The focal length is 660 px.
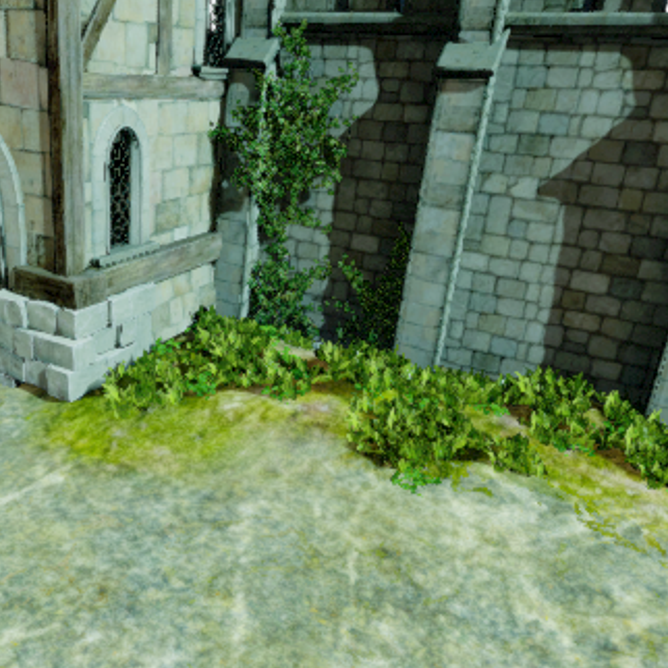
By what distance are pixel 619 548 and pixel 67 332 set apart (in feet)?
23.6

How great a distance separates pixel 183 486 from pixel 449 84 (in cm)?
706

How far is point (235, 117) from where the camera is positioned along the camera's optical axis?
454 inches

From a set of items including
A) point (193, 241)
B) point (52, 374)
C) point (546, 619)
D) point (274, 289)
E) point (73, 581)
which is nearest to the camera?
point (73, 581)

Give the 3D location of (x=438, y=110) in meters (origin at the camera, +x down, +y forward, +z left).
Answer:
(-3.42, 10.52, -1.50)

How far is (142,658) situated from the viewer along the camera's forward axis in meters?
5.63

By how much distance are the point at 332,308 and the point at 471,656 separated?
7065 mm

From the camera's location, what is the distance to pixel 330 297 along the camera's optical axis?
1237cm

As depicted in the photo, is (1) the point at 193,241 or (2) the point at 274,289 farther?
(2) the point at 274,289

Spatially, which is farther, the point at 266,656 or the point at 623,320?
the point at 623,320

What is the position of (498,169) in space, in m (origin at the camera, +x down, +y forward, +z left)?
(-2.58, 10.93, -2.45)

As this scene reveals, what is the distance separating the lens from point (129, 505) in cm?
753

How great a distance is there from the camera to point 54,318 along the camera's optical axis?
352 inches

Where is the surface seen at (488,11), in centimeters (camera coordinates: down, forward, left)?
(-471, 1014, -214)

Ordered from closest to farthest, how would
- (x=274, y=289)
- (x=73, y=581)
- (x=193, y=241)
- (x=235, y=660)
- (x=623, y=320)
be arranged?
(x=235, y=660) < (x=73, y=581) < (x=623, y=320) < (x=193, y=241) < (x=274, y=289)

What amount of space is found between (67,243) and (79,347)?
1.48 metres

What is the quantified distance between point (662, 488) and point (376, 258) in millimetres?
5420

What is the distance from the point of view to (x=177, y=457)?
8.49m

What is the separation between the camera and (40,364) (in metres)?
9.19

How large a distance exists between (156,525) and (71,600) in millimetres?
1367

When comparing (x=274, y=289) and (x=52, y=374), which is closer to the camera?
(x=52, y=374)

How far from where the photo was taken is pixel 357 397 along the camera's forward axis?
963 cm

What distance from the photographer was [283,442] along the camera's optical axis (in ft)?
29.4
